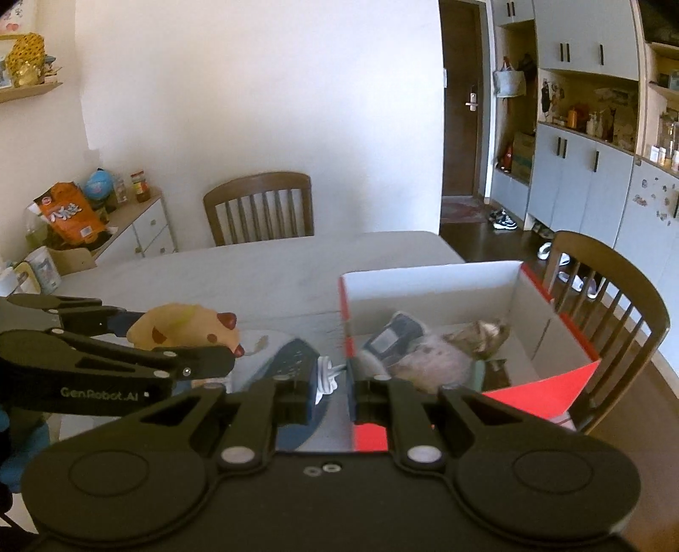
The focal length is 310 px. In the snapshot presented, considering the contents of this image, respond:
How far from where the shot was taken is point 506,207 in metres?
2.616

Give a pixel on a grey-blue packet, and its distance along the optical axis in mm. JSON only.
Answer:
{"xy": [395, 336], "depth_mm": 383}

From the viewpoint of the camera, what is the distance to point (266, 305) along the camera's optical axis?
1.815 ft

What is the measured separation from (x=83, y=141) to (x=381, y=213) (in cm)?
148.4

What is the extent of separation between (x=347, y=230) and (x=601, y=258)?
1080 mm

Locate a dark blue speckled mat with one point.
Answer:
(293,357)

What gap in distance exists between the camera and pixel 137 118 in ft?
3.393

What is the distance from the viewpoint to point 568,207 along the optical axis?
174.9 centimetres

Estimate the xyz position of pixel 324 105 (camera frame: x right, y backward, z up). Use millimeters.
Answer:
(-30, -1123, 746)

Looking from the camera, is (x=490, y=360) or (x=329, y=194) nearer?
(x=490, y=360)

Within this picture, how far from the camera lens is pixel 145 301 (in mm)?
591

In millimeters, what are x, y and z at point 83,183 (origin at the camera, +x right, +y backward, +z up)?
(-1117, -1030, 480)

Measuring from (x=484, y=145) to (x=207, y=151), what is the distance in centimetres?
262.0

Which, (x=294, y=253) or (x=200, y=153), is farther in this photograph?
(x=200, y=153)

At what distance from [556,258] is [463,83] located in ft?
8.405

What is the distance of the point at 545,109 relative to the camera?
176.2 centimetres

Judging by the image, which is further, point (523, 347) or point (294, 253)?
point (294, 253)

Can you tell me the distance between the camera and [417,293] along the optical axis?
435 mm

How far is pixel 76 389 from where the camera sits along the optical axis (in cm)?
8.5
